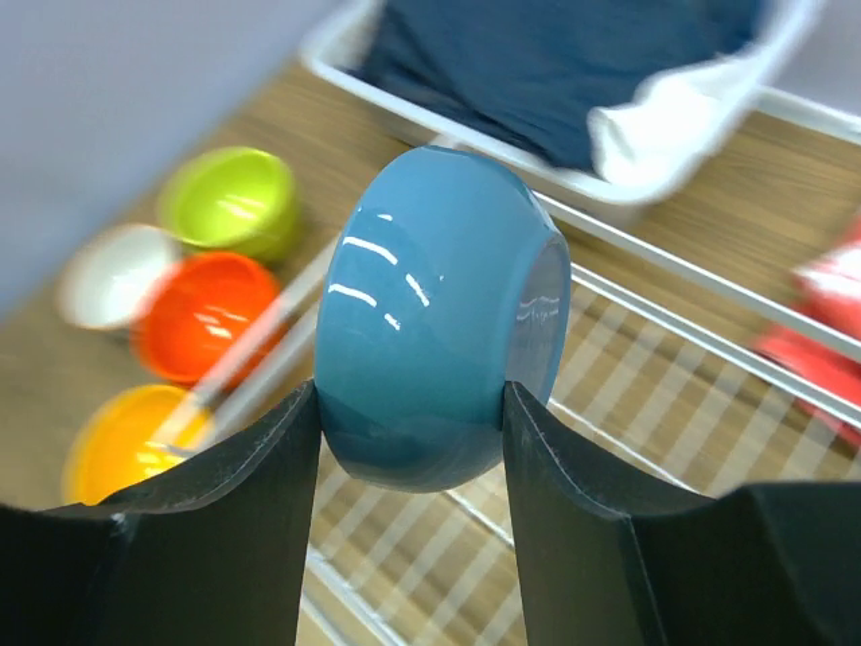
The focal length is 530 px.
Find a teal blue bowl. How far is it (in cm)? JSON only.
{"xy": [447, 299], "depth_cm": 12.9}
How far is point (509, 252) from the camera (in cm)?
13.8
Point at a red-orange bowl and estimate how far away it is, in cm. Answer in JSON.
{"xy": [207, 302], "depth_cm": 44.1}
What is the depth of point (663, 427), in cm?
35.8
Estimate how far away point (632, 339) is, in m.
0.390
